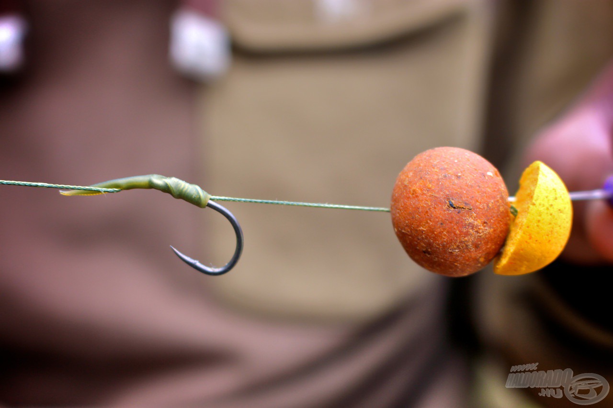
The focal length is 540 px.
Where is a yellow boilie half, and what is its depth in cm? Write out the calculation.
Location: (537, 222)
Endpoints: (520, 274), (553, 170)
Apparent span = sqrt((553 - 520)^2 + (274 - 170)^2) = 109 px
True span ≈ 1.7 cm
Distance from the camera = focal length * true span / apparent span = 540 * 1.7 / 109 = 8.4 cm
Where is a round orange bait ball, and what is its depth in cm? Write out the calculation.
Location: (450, 211)
Endpoints: (435, 148), (466, 274)
Apparent span = sqrt((466 - 435)^2 + (274 - 148)^2) = 130 px
True span ≈ 2.0 cm
Distance from the camera = focal length * true span / apparent span = 540 * 2.0 / 130 = 8.3 cm
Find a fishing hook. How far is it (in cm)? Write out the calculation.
Location: (181, 194)
Endpoints: (61, 191), (241, 246)
Apparent span = sqrt((241 - 61)^2 + (246 - 191)^2) = 188 px
True span ≈ 2.8 cm
Distance from the camera = focal length * true span / apparent span = 540 * 2.8 / 188 = 8.0 cm
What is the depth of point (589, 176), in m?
0.116
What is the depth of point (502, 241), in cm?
8.4
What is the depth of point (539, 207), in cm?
8.2
